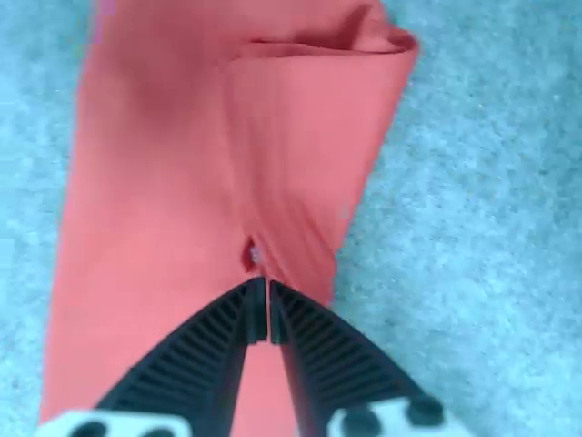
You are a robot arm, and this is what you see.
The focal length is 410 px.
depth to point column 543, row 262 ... 20.6 centimetres
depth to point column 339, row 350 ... 9.9 centimetres
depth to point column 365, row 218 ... 20.4 centimetres
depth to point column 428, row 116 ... 18.8 centimetres
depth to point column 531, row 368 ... 22.4 centimetres
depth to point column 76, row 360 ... 24.1 centimetres
